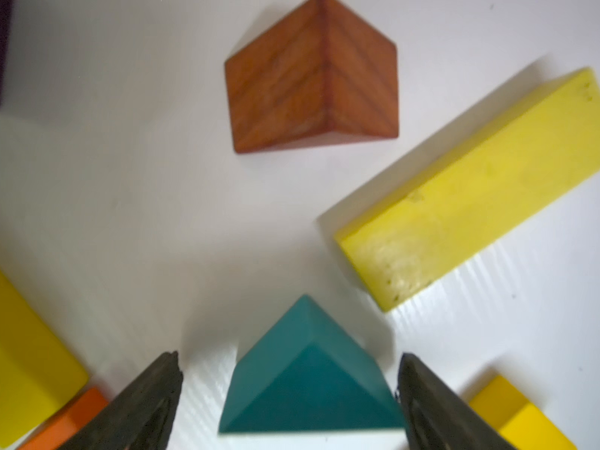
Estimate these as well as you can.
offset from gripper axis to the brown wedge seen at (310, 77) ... 6mm right and 90mm up
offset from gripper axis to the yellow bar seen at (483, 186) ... 61mm right and 62mm up
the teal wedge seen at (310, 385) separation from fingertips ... 25mm
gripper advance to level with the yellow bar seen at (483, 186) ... 13mm
